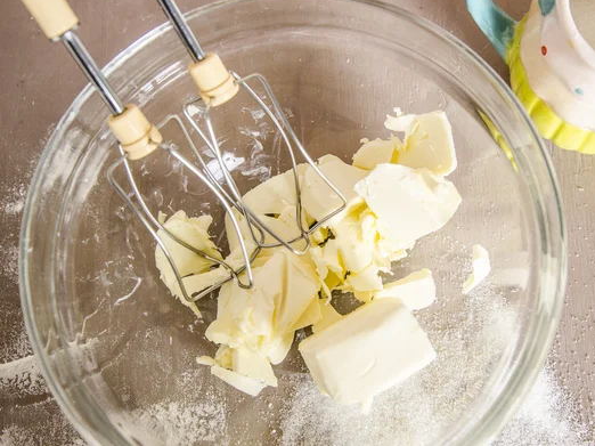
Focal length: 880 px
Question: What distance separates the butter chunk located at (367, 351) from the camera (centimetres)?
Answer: Depth: 42.5 centimetres.

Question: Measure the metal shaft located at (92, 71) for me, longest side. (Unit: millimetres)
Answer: Around 37 millimetres, longest side.

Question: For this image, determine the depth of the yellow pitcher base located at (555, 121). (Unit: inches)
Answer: 17.8 inches or so.

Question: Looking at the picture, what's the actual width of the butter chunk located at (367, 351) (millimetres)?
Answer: That'd be about 40 millimetres.

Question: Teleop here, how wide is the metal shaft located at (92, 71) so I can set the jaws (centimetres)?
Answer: 0.6 centimetres or so.

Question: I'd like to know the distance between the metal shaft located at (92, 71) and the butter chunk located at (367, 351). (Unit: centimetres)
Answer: 18.5 centimetres

